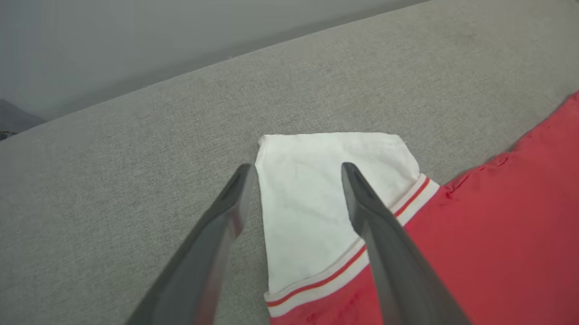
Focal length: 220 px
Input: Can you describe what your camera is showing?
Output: Your two dark gripper fingers are held apart over a red and white piece of fabric with striped trim, which lies on a grey textured surface.
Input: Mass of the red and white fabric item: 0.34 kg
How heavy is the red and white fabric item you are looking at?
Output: 0.34 kg
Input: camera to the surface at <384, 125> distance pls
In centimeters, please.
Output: ~20.1 cm.
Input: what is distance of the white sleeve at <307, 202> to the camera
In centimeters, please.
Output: ~16.8 cm.
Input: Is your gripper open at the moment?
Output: Yes, it's open.
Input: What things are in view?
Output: A red and white piece of fabric, a grey textured surface and two dark gripper fingers are in view.
